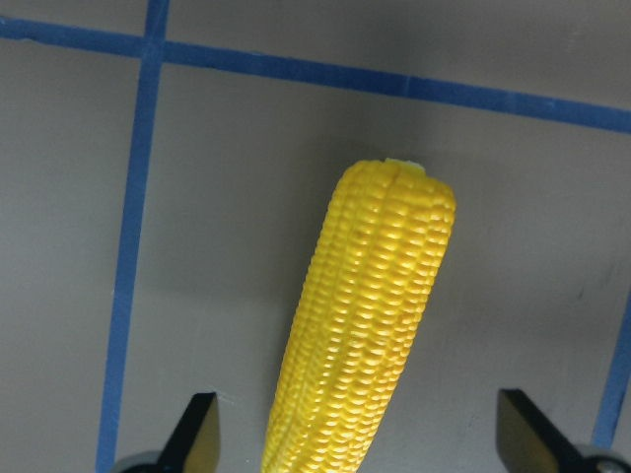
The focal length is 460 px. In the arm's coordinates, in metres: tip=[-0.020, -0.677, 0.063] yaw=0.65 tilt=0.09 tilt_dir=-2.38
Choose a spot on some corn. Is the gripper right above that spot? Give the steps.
Corn: pixel (386, 229)
Going straight down, the gripper lands at: (353, 386)
Offset right in the picture ≈ 0.013 m
Offset up in the picture ≈ 0.060 m
Picture right, in the arm's axes = (cos(yaw), sin(yaw)) = (cos(0.65), sin(0.65)) = (0.796, 0.605)
Picture up, in the arm's axes = (-sin(yaw), cos(yaw)) = (-0.605, 0.796)
Move = offset right × picture right + offset up × picture up = 0.013 × (0.796, 0.605) + 0.060 × (-0.605, 0.796) = (-0.026, 0.056) m
Target = tip + move = (-0.020, -0.677) + (-0.026, 0.056) = (-0.046, -0.621) m
Distance to move = √((-0.026)² + 0.056²) = 0.062 m
Lined up (within 0.02 m)? 0.062 ≥ 0.02, so no
